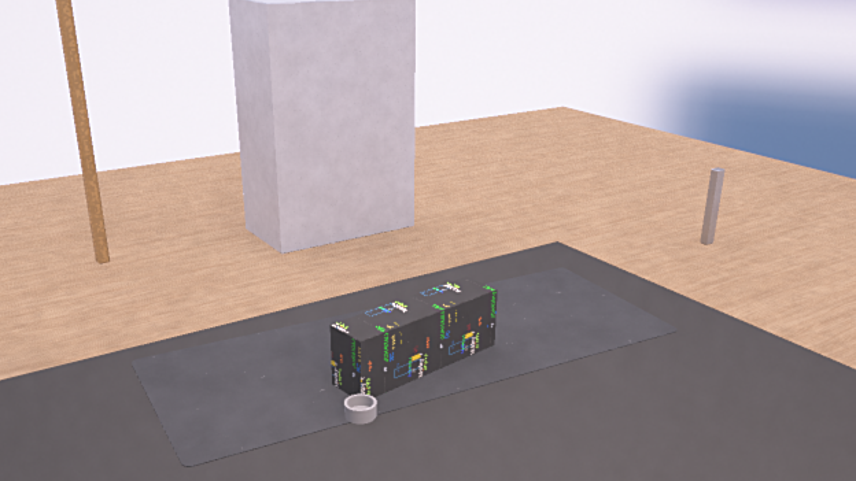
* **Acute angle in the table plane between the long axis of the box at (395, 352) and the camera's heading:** 47 degrees
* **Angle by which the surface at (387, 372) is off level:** 90 degrees
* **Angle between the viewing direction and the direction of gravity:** 70 degrees
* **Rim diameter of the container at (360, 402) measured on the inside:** 3cm
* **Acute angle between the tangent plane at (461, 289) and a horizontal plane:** 0 degrees
